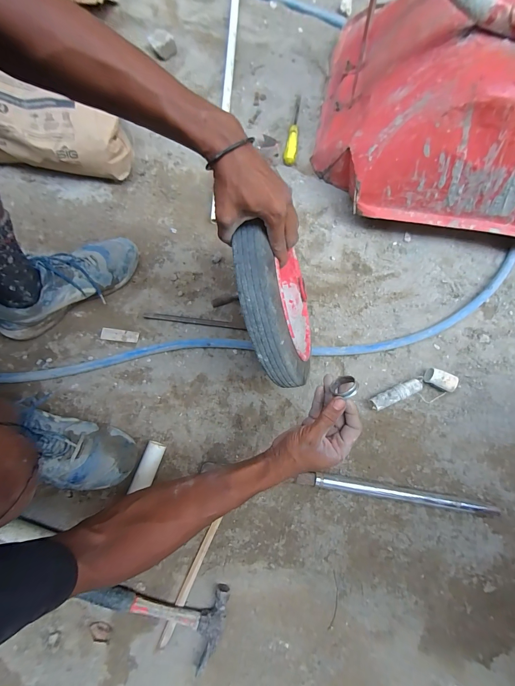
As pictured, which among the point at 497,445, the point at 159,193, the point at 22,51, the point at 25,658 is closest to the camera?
the point at 22,51

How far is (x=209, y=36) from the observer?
31.09 inches

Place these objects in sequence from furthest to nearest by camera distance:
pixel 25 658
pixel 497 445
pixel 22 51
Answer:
pixel 497 445
pixel 25 658
pixel 22 51

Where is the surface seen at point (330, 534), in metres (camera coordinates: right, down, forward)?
(0.129, 0.339, 0.521)

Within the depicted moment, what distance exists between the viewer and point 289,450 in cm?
37.2

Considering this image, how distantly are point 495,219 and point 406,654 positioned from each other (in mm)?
807

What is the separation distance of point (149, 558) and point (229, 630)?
285 mm

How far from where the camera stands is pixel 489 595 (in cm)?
50.9

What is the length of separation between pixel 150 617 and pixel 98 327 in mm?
504

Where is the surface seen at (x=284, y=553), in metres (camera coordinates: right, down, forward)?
(0.046, 0.362, 0.509)

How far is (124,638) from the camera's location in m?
0.462

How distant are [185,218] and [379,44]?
22.99 inches

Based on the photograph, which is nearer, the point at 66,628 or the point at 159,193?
the point at 66,628

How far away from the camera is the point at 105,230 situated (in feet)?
2.118

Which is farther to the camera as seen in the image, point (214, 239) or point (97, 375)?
point (214, 239)

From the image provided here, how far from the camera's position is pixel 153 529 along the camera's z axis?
1.107ft

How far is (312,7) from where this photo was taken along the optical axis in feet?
2.703

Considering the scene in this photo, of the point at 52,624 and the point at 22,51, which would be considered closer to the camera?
the point at 22,51

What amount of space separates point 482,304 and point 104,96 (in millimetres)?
735

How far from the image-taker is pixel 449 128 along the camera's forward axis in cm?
51.4

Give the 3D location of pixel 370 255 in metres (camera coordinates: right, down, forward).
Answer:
(0.253, -0.197, 0.665)

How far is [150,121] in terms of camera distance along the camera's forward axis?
29.6 cm

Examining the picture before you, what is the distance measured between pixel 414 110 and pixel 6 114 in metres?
0.749
